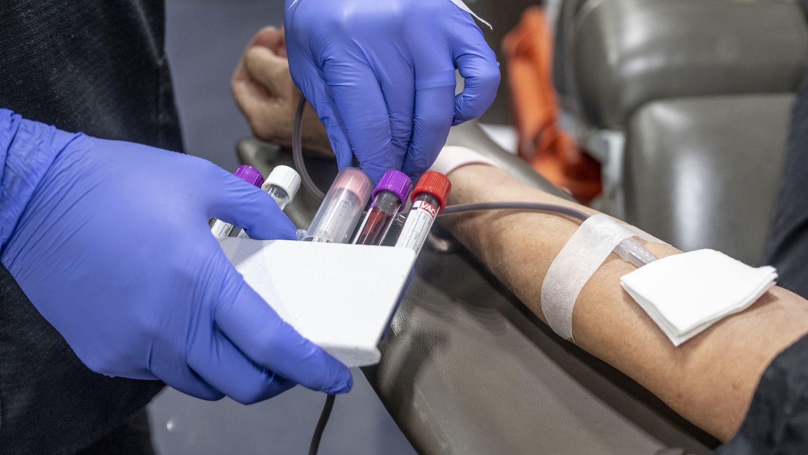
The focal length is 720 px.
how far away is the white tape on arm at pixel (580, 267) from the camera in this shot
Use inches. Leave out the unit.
15.0

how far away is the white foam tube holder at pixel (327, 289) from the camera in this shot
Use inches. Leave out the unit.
13.5

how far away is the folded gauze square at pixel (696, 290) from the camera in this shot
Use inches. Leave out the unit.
13.3

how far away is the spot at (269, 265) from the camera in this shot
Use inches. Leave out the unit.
14.3

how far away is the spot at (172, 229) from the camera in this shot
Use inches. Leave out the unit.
14.1

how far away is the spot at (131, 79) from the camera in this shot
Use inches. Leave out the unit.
19.4

